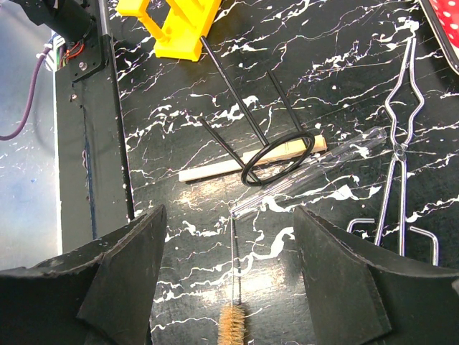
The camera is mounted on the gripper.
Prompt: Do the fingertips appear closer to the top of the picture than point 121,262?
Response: Yes.

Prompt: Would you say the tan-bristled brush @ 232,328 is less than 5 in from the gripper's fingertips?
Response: No

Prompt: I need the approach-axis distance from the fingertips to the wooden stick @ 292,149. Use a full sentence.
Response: Counting only the direction the gripper points, the wooden stick @ 292,149 is ahead of the jaw tips by 13.3 cm.

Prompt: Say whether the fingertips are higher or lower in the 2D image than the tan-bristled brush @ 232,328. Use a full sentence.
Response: In the 2D image, the fingertips appear higher than the tan-bristled brush @ 232,328.

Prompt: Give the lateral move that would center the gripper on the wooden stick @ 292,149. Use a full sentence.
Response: To line the gripper up with the wooden stick @ 292,149, it needs to move 6.6 cm to the right.

